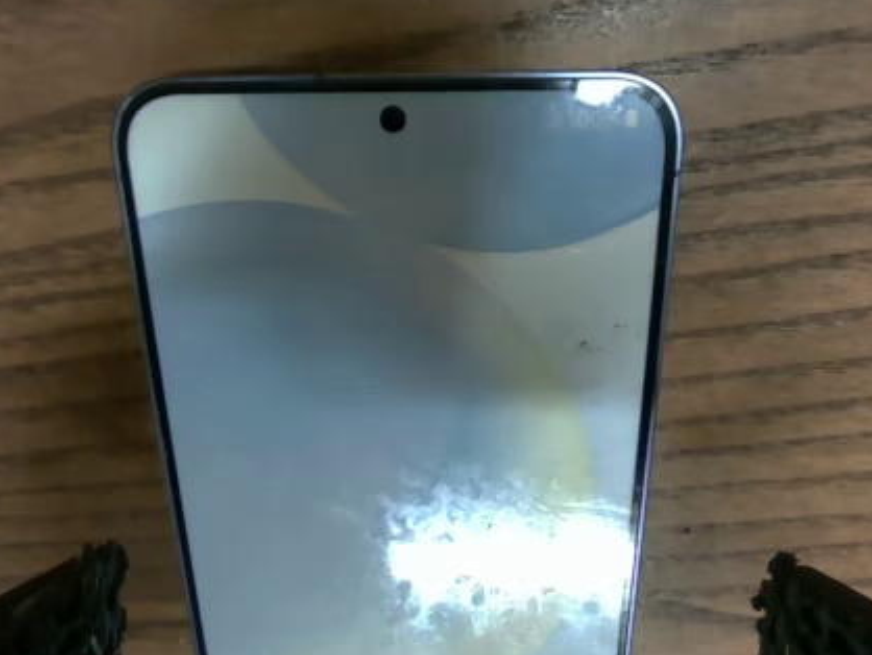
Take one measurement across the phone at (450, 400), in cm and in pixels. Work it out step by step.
Real size ≈ 7.4 cm
Edges: (155, 400), (654, 400)
Apparent size = 654 − 155 = 499 px
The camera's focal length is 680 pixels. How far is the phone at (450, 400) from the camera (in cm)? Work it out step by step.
Depth = focal length × real size / apparent size = 680 × 7.4 / 499 = 10.1 cm
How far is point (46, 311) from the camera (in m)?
0.105
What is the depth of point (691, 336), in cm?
10.6
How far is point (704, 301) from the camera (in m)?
0.104
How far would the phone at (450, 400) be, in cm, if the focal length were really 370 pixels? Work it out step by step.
Depth = focal length × real size / apparent size = 370 × 7.4 / 499 = 5.5 cm
